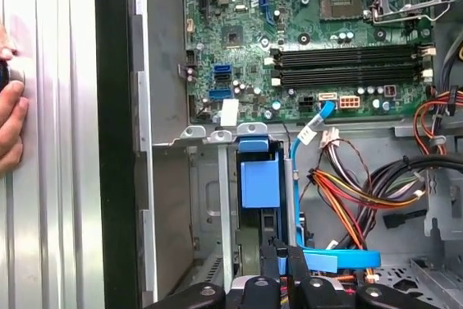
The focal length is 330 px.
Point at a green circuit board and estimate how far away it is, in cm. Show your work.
Location: (237, 32)
Opposite edges: (186, 28), (430, 25)
Size in pixels = sqrt((430 - 186)^2 + (28 - 25)^2) = 244 px
Physical size: about 24.2 cm
Distance = focal length * physical size / size in pixels = 330 * 24.2 / 244 = 32.7 cm
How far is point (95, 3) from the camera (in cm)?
17.7
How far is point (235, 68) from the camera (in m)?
0.330
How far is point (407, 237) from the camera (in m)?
0.330
